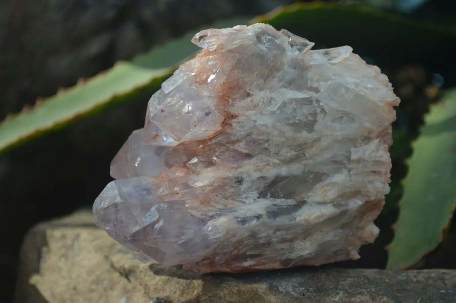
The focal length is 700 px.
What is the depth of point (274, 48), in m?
0.27
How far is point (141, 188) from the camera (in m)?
0.27
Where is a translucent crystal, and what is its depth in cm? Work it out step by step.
Location: (255, 158)
Endpoints: (96, 222), (397, 98)
Apparent size = √((397 − 96)² + (222 − 98)²) = 326 px
Physical size ≈ 12.5 cm
Depth = focal length × physical size ÷ apparent size = 700 × 12.5 ÷ 326 = 26.8 cm
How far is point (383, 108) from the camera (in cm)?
27.2
